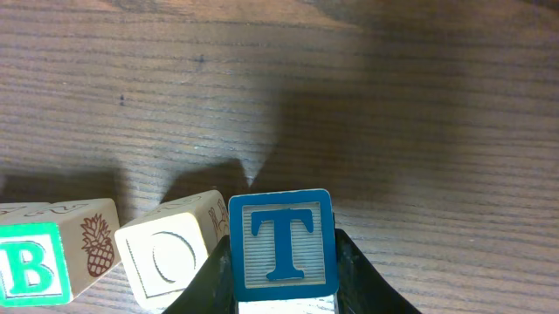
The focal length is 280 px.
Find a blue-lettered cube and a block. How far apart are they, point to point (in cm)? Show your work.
Blue-lettered cube: at (280, 221), depth ≈ 8.4 cm
Block: at (168, 240), depth ≈ 9.3 cm
Difference in the image plane ≈ 3.8 cm
Depth difference = 9.3 − 8.4 = 0.9 cm
Total distance = √(difference in the image plane² + depth difference²) = √(3.8² + 0.9²) = 3.9 cm
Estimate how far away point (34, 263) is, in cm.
9.8
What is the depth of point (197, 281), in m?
0.066
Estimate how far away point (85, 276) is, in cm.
10.4
